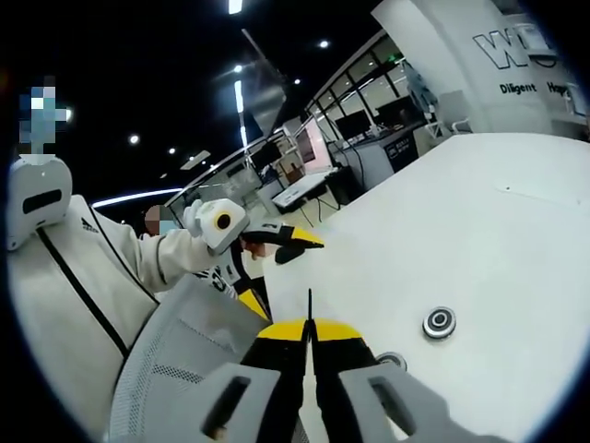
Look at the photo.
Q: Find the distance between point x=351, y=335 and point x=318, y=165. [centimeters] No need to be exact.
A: 82
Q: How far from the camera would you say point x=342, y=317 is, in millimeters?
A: 280
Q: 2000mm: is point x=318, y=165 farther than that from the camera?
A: No.
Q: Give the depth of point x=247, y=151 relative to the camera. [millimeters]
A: 5113
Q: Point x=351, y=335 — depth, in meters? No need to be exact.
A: 0.08
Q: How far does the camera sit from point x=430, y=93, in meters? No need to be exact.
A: 1.52
